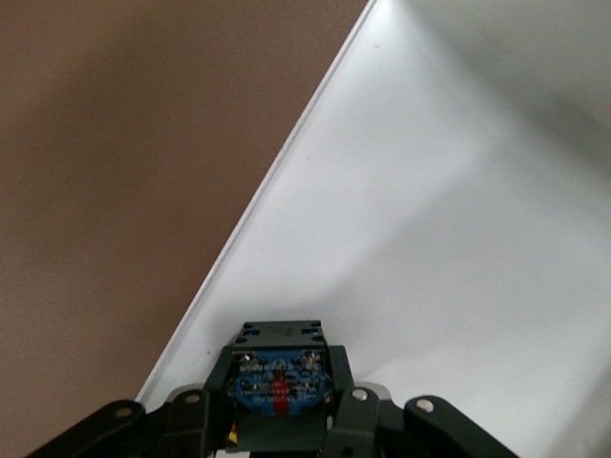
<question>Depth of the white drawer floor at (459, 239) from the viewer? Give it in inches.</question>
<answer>Somewhere near 6.3 inches.</answer>
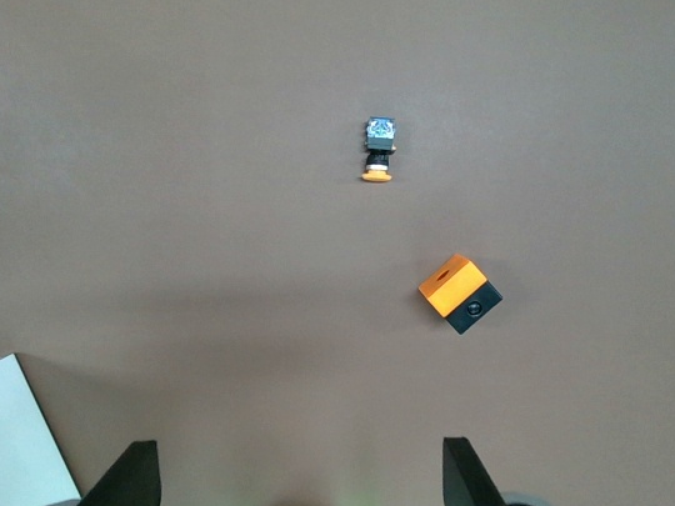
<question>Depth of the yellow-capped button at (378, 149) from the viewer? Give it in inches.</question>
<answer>Somewhere near 24.6 inches.</answer>
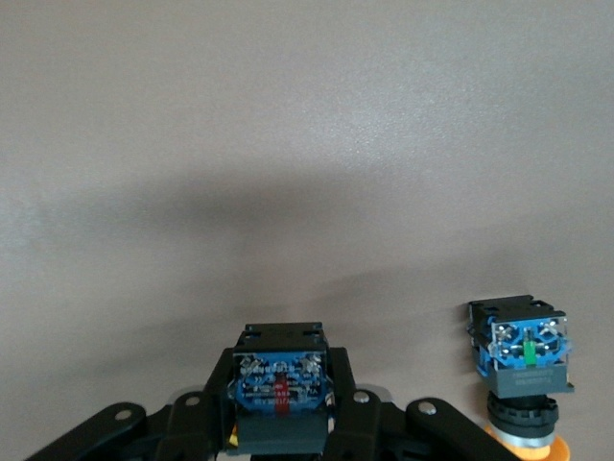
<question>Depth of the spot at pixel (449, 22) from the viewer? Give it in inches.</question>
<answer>Somewhere near 6.6 inches.</answer>
